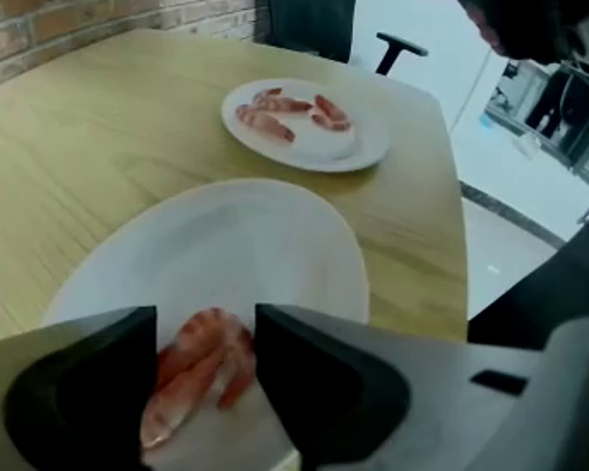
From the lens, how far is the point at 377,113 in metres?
0.28

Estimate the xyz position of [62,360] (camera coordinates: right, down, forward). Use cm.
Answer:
(-5.0, 3.3, 4.3)

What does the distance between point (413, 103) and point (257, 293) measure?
32.6cm

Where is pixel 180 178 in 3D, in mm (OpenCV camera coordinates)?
(-78, -38, 165)

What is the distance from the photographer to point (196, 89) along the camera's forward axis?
241 mm

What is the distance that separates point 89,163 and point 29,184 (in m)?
0.05

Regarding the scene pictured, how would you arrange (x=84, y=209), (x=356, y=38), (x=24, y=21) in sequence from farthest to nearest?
(x=356, y=38)
(x=24, y=21)
(x=84, y=209)

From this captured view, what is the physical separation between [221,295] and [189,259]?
26 millimetres

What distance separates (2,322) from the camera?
0.08 m

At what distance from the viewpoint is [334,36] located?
98.4cm

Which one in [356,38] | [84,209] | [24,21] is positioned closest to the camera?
[84,209]

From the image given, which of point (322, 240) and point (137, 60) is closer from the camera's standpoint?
point (322, 240)

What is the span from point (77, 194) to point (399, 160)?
26.6 cm

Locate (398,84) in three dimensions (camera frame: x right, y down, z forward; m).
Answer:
(0.167, -0.211, 0.354)

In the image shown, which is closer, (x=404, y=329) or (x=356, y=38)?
(x=404, y=329)

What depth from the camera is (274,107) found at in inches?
9.01

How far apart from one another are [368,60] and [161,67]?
1255mm

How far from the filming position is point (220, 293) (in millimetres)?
127

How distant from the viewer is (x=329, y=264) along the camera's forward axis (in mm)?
142

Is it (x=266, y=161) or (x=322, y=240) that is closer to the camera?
(x=322, y=240)

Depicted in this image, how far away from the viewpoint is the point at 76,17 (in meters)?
0.24

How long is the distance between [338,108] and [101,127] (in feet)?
0.77

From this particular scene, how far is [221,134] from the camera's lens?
20.2 cm
